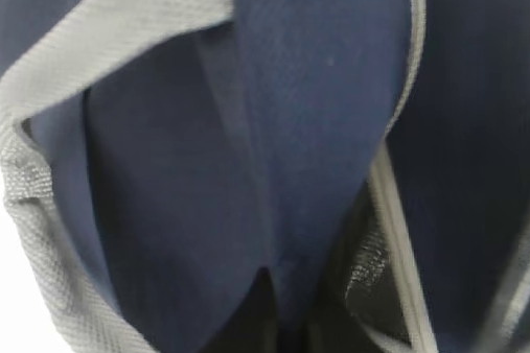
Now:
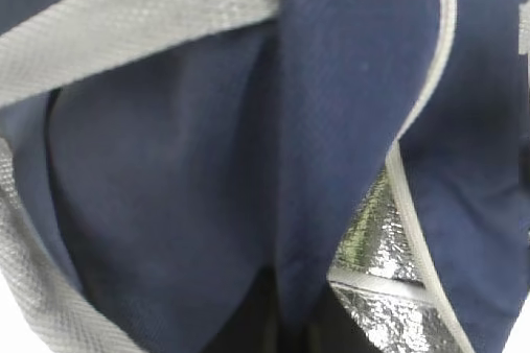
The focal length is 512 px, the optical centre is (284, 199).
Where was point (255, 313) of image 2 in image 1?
on the gripper
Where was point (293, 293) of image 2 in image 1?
on the gripper
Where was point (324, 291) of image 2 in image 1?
on the gripper
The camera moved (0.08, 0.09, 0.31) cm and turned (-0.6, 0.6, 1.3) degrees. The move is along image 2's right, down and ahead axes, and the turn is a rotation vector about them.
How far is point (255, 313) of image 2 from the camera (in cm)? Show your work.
Match in image 1: it moves with the camera, so can't triangulate
Depth by eye ≈ 9.3 cm
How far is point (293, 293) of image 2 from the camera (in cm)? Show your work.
Match in image 1: it moves with the camera, so can't triangulate
Depth by eye ≈ 10.4 cm
